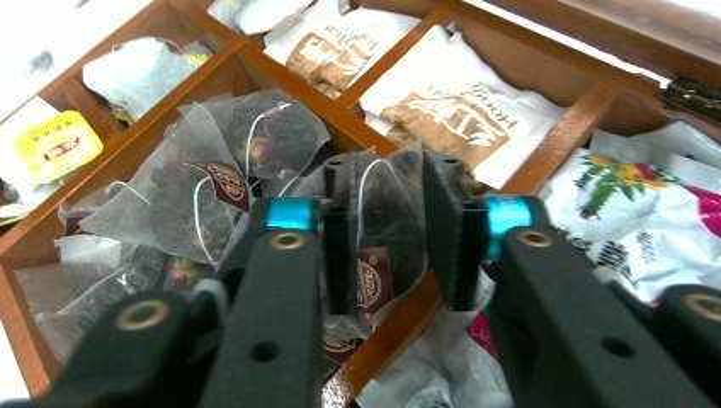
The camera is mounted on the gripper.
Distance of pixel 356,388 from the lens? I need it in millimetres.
91 millimetres

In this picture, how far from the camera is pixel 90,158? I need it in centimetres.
15.0 centimetres

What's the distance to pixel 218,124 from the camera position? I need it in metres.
0.139 metres

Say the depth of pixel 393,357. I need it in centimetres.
9.8 centimetres

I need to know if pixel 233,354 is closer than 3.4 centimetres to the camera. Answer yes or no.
no

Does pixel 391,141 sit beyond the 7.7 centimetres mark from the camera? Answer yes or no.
yes

